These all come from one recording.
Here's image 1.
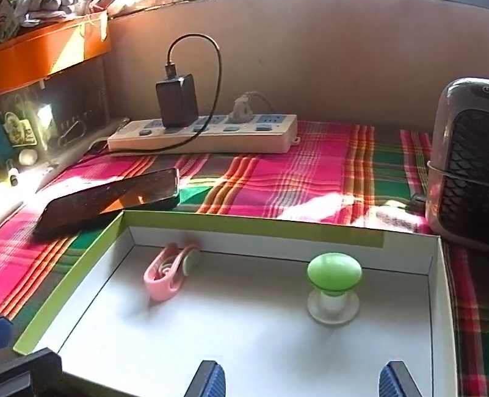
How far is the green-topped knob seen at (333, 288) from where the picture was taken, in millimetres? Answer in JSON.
{"answer_mm": 198}
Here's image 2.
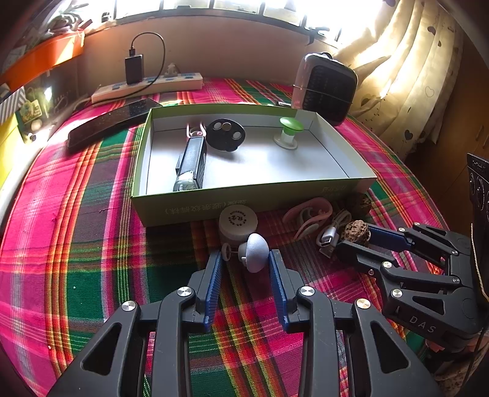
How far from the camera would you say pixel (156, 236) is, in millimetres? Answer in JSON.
{"answer_mm": 129}
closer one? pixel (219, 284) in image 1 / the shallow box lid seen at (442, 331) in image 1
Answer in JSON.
{"answer": "shallow box lid seen at (442, 331) in image 1"}
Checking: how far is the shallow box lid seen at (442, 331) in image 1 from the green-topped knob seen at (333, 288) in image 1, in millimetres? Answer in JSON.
{"answer_mm": 65}
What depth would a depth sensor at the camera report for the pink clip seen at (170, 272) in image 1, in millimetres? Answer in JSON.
{"answer_mm": 245}
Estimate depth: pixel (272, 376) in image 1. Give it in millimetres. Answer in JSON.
{"answer_mm": 186}
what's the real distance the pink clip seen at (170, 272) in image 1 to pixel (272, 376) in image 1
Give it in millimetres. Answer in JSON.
{"answer_mm": 99}
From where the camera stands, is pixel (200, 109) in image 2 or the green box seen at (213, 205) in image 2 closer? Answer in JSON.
{"answer": "green box seen at (213, 205) in image 2"}
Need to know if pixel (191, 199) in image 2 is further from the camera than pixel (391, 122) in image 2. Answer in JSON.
{"answer": false}
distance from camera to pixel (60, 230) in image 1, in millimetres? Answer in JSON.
{"answer_mm": 342}
